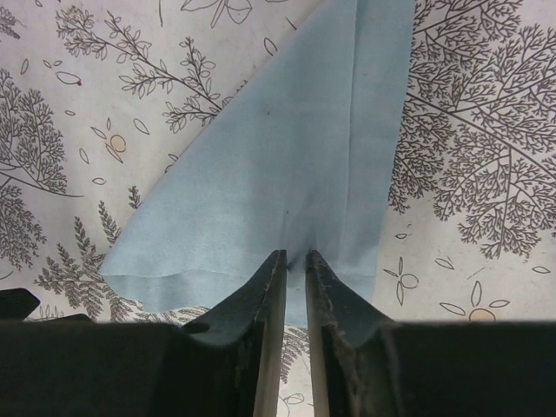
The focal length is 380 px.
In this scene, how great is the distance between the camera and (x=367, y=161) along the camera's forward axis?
0.133 metres

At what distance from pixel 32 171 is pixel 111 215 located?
43 millimetres

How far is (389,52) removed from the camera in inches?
4.72

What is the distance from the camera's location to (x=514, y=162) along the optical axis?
0.120 m

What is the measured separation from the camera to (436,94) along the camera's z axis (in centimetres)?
12.0

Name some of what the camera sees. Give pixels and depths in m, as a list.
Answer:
- blue cloth (274, 156): 0.141 m

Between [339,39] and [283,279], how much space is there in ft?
0.265

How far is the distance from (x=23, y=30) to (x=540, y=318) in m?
0.231

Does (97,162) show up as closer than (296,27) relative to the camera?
No

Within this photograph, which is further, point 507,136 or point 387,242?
point 387,242

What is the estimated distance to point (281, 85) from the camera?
130 millimetres

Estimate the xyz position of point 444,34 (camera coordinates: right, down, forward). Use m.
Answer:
(0.052, -0.054, 0.114)

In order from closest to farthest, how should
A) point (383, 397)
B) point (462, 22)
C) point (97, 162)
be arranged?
point (383, 397) < point (462, 22) < point (97, 162)

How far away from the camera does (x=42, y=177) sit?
178mm

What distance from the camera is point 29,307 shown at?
0.188 m

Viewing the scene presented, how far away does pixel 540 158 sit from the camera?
4.62 inches

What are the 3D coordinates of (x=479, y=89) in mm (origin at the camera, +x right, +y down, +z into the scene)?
(64, -38, 116)

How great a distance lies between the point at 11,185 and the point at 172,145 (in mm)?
91
